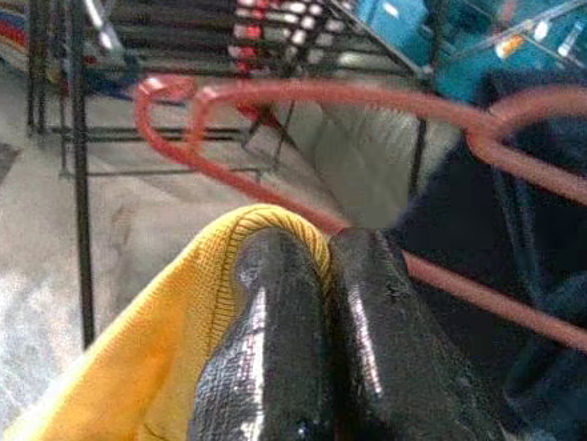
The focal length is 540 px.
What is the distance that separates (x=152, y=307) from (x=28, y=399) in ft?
2.69

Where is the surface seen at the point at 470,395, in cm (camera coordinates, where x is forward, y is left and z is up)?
(6.1, -2.0, -2.0)

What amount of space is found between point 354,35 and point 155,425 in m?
0.99

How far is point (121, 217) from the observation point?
114.9cm

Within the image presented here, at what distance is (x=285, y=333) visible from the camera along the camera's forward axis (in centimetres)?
6.5

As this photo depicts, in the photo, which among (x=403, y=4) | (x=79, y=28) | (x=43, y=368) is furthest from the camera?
(x=403, y=4)

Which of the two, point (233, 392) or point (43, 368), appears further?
point (43, 368)

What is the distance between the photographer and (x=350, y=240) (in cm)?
9.4

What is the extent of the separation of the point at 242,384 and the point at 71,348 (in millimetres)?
920

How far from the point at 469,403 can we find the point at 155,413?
3.45 inches

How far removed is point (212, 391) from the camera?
62mm

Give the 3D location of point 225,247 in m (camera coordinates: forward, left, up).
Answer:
(0.102, 0.013, -0.005)

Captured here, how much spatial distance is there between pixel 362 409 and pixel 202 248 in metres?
0.05

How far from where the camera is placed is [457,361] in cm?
6.5

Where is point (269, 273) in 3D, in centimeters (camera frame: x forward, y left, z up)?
(7.6, 0.3, -0.8)

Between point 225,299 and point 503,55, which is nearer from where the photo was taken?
point 225,299

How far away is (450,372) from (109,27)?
0.70 m

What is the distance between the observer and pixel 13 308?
910 millimetres

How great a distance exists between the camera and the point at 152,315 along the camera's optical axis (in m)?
0.11

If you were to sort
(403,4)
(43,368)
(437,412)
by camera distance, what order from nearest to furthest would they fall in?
(437,412) < (43,368) < (403,4)

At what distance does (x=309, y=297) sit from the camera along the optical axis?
7.2cm

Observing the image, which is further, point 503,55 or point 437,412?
point 503,55

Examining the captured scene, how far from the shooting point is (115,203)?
1.18 meters
